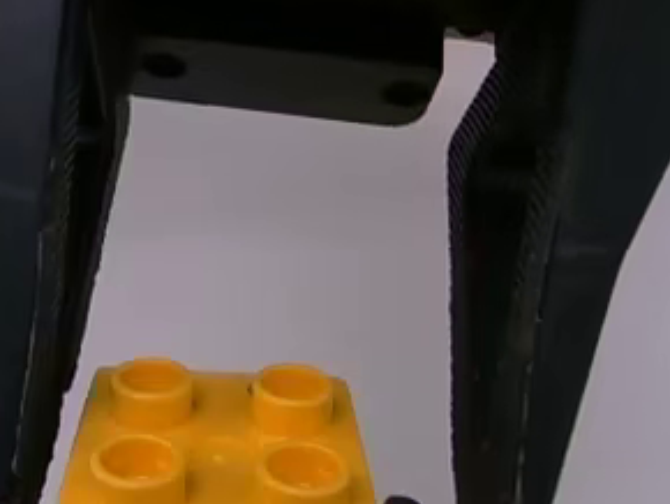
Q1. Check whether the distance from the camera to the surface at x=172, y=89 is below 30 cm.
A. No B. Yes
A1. B

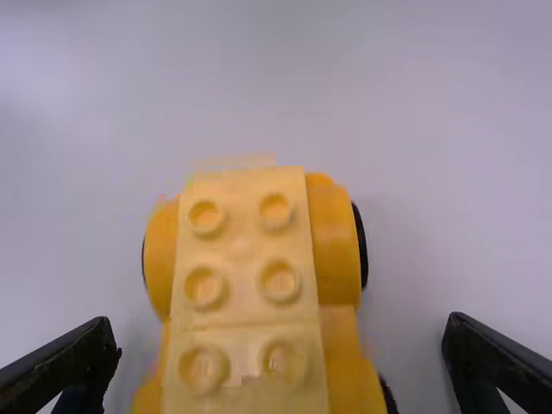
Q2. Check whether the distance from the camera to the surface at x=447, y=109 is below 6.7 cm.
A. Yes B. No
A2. B

